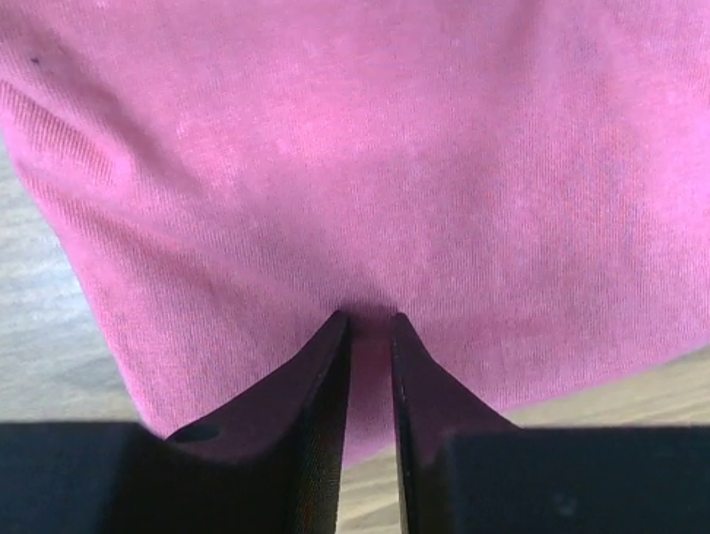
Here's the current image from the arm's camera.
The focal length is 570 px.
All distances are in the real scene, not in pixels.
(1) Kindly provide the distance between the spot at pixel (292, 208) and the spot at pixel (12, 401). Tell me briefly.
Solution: Around 9.2 centimetres.
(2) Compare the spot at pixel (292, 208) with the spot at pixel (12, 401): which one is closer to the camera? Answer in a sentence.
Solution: The spot at pixel (292, 208) is closer to the camera.
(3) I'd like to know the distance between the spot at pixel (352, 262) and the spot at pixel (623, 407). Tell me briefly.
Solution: Close to 10.7 centimetres.
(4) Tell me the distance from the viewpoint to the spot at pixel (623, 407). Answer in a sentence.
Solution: The camera is 17.9 centimetres from the spot at pixel (623, 407).
